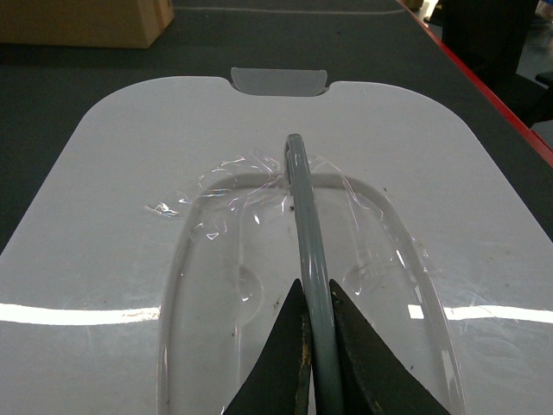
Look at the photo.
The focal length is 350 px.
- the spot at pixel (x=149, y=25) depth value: 847 mm
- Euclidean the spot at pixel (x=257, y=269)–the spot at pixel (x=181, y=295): 30 mm
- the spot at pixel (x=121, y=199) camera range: 154 mm
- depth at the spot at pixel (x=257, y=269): 133 mm
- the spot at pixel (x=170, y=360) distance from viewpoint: 111 mm
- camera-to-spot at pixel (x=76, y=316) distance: 124 mm
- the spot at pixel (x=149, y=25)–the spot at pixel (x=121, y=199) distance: 867 mm
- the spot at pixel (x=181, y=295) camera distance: 129 mm
